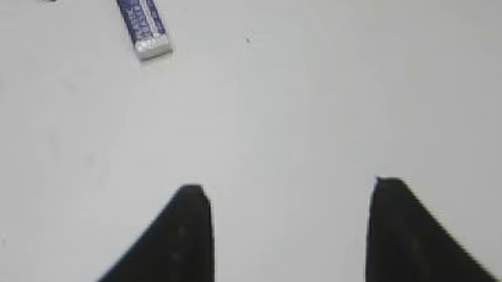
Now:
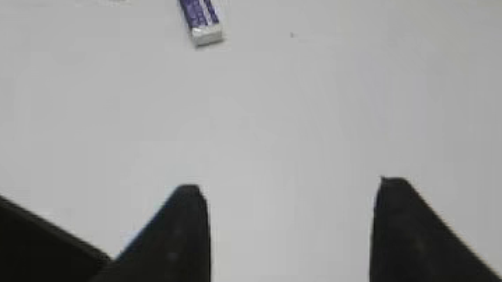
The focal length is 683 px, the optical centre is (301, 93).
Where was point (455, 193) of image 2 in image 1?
hidden
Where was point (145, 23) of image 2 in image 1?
[81, 31]
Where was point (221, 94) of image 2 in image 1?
[171, 119]
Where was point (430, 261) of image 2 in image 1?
on the gripper
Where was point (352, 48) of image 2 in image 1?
[313, 54]
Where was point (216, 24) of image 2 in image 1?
[163, 35]
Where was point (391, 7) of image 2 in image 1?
[354, 0]
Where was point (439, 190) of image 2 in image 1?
hidden
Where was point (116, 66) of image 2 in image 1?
[51, 89]
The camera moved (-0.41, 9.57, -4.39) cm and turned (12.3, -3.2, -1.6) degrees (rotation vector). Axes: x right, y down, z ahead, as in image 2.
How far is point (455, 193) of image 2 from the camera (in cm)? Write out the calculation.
Match in image 1: hidden, so can't triangulate
Estimated depth ≈ 38.7 cm
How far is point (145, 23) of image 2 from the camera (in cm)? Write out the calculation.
Match in image 1: (81, 31)
Lens distortion: small
With the camera's turn undone = (81, 31) rotated by (-12.3, 3.2, 1.6) degrees = (122, 173)
Shift in y = 173 - 23 = 150 px
Pixels from centre = 173 - 93 = 80 px
Depth = (focal length · move down - pixels from centre · move ahead) / shift = (683 · 9.57 - 80 · (-4.39)) / 150 = (6536.31 - (-351.2)) / 150 = 6887.51 / 150 = 45.9 cm
